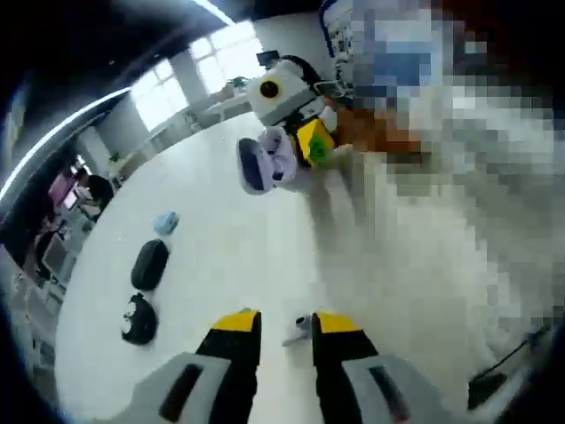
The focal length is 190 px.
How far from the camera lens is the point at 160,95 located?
3.273 m

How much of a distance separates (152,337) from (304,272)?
0.717 ft

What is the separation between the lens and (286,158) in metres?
0.122

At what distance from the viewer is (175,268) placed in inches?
9.17

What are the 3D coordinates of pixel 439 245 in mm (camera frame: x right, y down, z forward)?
(167, 33, 146)

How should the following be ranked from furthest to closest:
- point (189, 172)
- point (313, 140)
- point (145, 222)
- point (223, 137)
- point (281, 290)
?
1. point (223, 137)
2. point (189, 172)
3. point (145, 222)
4. point (281, 290)
5. point (313, 140)

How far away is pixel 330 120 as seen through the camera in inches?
6.62

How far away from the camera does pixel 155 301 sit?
0.650 feet

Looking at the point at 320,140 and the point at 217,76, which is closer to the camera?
the point at 320,140

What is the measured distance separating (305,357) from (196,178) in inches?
16.90

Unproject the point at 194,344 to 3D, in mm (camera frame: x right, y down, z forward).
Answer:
(-96, 139, 146)

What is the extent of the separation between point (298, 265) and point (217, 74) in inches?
187.15

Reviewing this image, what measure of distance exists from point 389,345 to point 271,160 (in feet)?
0.556

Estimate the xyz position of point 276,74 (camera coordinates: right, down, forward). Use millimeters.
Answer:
(-8, -166, 180)

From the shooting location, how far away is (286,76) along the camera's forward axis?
18.1 cm

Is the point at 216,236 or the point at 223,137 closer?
the point at 216,236

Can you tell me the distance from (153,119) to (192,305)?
5.410 m

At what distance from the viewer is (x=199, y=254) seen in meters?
0.237

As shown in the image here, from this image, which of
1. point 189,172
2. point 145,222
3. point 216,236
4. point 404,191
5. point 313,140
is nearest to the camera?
point 313,140

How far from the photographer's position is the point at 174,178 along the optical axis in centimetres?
48.3

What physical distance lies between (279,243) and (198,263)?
11.5 centimetres

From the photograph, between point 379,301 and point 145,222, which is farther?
point 145,222

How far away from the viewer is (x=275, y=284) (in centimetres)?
17.7
